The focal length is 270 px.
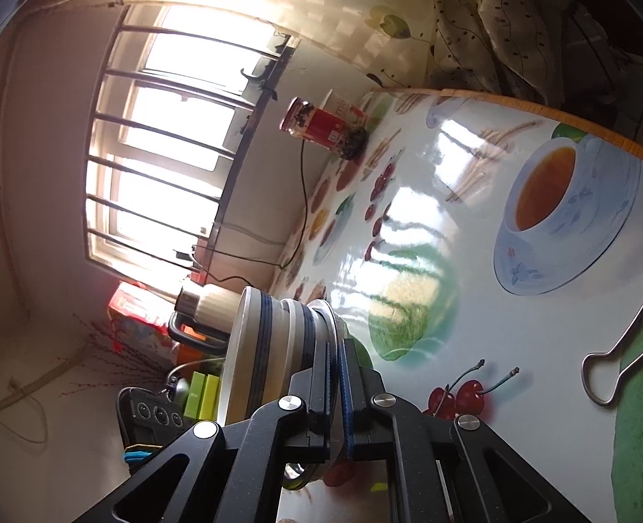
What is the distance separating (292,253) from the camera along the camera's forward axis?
2.081 feet

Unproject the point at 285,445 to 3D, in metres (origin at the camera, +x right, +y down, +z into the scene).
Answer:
(-0.010, 0.048, 0.059)

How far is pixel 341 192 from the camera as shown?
1.431 ft

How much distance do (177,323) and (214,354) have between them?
122 millimetres

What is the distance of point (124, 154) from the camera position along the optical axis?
0.666 metres

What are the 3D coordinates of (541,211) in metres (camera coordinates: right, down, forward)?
(0.104, -0.026, 0.096)

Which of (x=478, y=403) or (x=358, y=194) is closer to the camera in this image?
(x=478, y=403)

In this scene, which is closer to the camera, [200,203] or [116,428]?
[200,203]

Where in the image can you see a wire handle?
[642, 312]

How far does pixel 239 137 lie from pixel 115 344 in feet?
2.646

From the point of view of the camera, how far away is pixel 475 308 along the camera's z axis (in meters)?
0.121

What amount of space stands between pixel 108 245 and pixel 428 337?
1.194 meters

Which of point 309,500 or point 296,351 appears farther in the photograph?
point 309,500

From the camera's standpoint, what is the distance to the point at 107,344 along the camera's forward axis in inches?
38.36

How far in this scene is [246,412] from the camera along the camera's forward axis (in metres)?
0.111

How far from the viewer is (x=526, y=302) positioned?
93mm

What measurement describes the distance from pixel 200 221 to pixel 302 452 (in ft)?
2.750

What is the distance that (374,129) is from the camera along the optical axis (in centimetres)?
39.3
